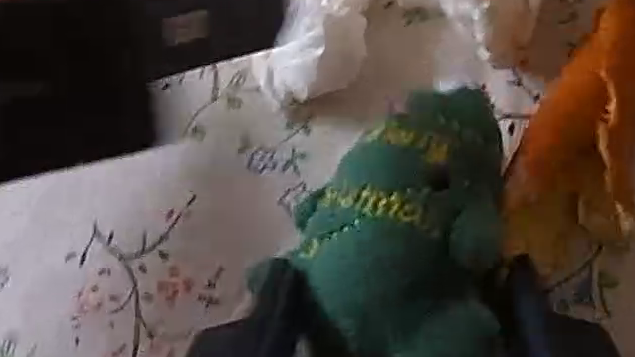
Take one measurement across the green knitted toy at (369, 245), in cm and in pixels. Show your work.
Real size: about 3.9 cm
Opposite edges: (298, 245), (500, 245)
Size in pixels = 500 - 298 = 202 px
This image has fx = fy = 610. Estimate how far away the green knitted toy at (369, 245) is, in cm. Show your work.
Depth = focal length * real size / size in pixels = 610 * 3.9 / 202 = 11.8 cm
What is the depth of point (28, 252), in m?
0.162
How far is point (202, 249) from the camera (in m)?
0.150
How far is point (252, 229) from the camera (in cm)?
15.1
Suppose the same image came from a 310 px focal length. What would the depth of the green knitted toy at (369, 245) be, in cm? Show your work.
Depth = focal length * real size / size in pixels = 310 * 3.9 / 202 = 6.0 cm
